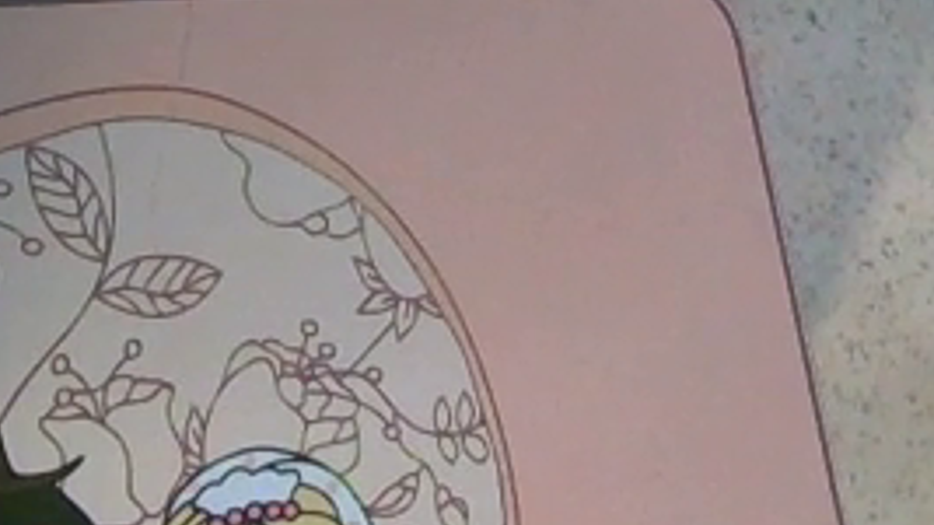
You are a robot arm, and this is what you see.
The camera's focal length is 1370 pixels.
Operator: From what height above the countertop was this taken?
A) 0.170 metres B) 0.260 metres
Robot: B)
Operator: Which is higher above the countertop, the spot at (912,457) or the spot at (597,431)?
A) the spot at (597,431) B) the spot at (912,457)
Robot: A)
